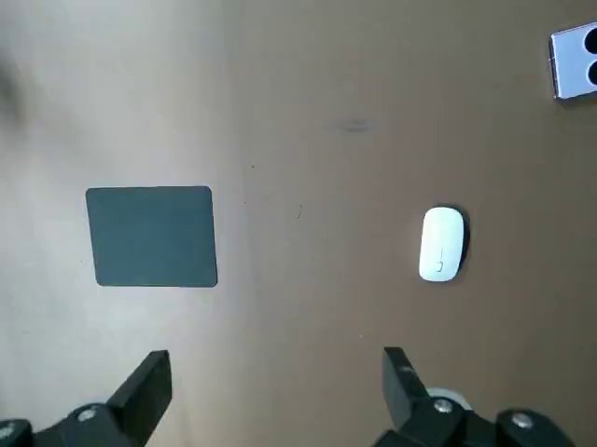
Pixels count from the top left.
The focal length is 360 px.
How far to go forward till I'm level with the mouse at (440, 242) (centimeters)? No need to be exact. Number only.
36

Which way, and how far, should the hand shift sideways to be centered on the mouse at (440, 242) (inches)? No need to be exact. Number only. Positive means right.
+8

